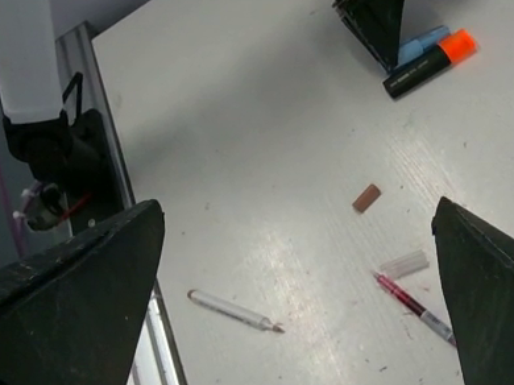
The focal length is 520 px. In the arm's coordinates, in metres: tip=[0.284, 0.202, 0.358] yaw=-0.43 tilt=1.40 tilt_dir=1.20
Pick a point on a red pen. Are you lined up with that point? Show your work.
Red pen: pixel (388, 284)
Going straight down, the gripper lands at: (448, 364)
Gap right in the picture: about -0.046 m
Gap up in the picture: about 0.070 m
Picture right, in the arm's axes = (cos(yaw), sin(yaw)) = (cos(-0.43), sin(-0.43)) = (0.909, -0.417)
Picture up, in the arm's axes = (-sin(yaw), cos(yaw)) = (0.417, 0.909)
Move = gap right * picture right + gap up * picture up = -0.046 * (0.909, -0.417) + 0.070 * (0.417, 0.909) = (-0.013, 0.083) m
Goal = tip + move = (0.284, 0.202) + (-0.013, 0.083) = (0.271, 0.285) m
Length of the move = sqrt((-0.013)^2 + 0.083^2) = 0.084 m
Lined up (within 0.02 m)? 0.084 >= 0.02, so no
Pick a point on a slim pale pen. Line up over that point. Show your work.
Slim pale pen: pixel (200, 297)
Going straight down, the gripper lands at: (448, 364)
Gap right in the picture: about -0.244 m
Gap up in the picture: about 0.075 m
Picture right, in the arm's axes = (cos(yaw), sin(yaw)) = (cos(-0.43), sin(-0.43)) = (0.909, -0.417)
Picture up, in the arm's axes = (-sin(yaw), cos(yaw)) = (0.417, 0.909)
Move = gap right * picture right + gap up * picture up = -0.244 * (0.909, -0.417) + 0.075 * (0.417, 0.909) = (-0.191, 0.170) m
Goal = tip + move = (0.284, 0.202) + (-0.191, 0.170) = (0.093, 0.372) m
Length of the move = sqrt((-0.191)^2 + 0.170^2) = 0.256 m
Already lined up (within 0.02 m)? 0.256 >= 0.02, so no
